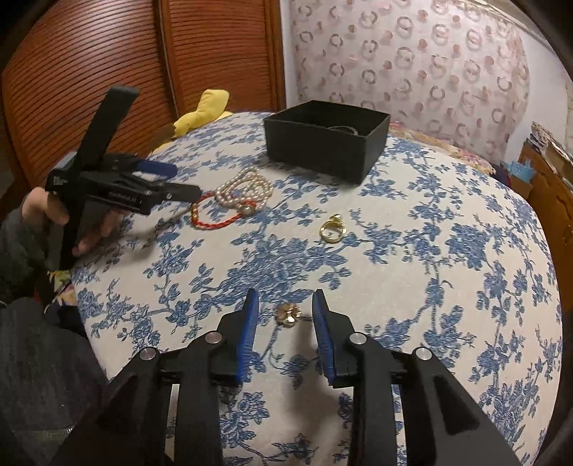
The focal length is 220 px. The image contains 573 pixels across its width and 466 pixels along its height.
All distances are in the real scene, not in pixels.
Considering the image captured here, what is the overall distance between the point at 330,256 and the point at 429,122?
2111mm

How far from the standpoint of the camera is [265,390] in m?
0.104

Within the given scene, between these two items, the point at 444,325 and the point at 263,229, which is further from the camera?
the point at 263,229

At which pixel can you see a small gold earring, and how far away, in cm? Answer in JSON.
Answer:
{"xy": [288, 314], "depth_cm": 13.5}

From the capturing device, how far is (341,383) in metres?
0.064

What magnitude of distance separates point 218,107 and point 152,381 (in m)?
0.799

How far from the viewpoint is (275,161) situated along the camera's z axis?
27.1 cm

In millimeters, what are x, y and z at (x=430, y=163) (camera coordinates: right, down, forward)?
(215, -115, 260)

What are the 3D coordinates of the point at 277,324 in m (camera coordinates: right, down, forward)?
(-0.005, 0.052, 0.132)

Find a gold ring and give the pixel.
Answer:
[333, 229]

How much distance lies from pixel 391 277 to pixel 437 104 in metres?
2.096

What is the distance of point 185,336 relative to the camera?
128 mm

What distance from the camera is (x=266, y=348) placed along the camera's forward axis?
0.122 m

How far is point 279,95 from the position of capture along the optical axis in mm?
1271

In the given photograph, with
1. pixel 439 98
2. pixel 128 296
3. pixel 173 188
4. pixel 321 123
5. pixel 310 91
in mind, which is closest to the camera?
pixel 128 296

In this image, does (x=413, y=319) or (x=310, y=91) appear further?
(x=310, y=91)

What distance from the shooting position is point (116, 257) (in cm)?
17.9

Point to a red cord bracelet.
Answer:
(214, 219)

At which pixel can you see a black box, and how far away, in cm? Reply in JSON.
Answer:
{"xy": [326, 138], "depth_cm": 20.7}

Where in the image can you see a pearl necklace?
(246,190)

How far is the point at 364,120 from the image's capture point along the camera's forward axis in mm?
271

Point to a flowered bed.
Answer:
(429,136)

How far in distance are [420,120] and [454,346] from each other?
2136 mm
